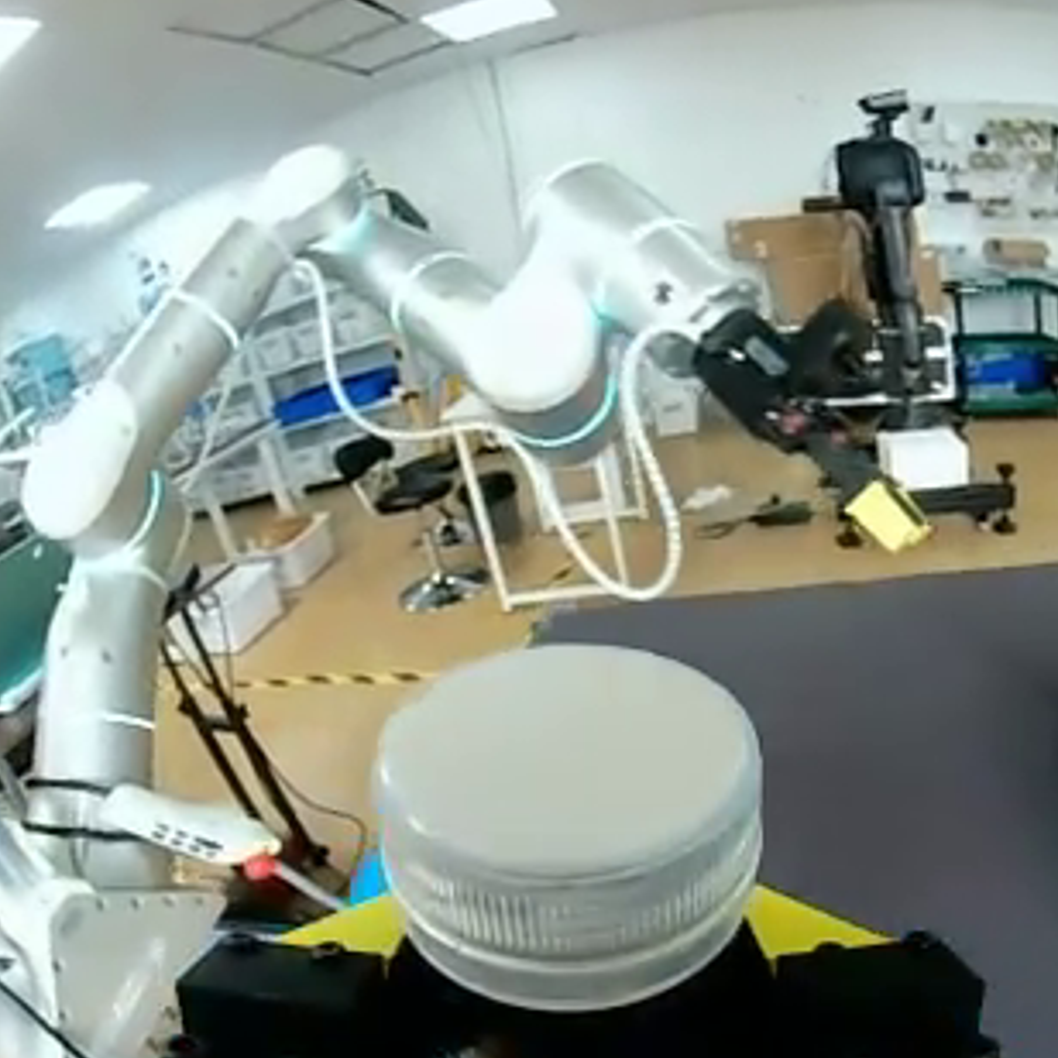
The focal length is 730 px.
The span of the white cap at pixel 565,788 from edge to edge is 4 cm.
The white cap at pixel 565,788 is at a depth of 8 cm.
